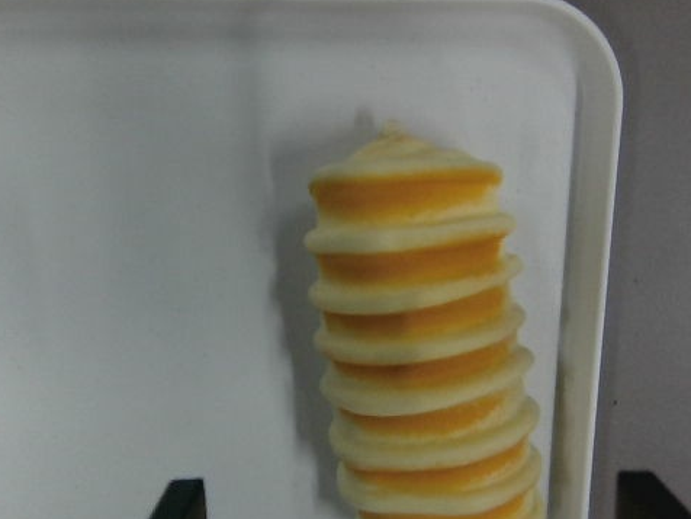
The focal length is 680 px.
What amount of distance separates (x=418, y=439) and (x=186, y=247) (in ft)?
0.32

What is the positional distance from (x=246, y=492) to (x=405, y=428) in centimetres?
8.1

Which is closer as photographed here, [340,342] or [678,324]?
[340,342]

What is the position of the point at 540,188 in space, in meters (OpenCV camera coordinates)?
(0.066, -0.024, 0.226)

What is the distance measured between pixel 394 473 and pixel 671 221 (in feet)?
0.42

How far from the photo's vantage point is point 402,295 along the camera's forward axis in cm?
18.9

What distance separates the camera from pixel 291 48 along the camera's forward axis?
0.21 metres

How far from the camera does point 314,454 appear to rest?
24.8 cm

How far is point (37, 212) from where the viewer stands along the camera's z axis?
22.6cm

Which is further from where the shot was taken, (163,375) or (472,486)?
(163,375)

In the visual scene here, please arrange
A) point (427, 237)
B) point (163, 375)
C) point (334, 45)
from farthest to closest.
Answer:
point (163, 375), point (334, 45), point (427, 237)

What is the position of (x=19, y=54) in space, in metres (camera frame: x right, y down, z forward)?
(-0.103, -0.065, 0.214)

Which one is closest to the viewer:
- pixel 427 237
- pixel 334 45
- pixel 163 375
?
pixel 427 237

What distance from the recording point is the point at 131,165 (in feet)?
0.73

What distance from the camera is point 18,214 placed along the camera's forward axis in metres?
0.23

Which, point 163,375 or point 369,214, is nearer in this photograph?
point 369,214

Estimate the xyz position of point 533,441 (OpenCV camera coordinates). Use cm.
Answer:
(6.9, 6.6, 24.7)

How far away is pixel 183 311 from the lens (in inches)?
9.23

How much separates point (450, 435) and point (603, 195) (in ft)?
0.31

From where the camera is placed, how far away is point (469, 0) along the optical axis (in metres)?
0.21

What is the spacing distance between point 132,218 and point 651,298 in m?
0.18

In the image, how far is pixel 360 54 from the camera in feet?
0.71

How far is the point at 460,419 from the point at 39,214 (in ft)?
0.50
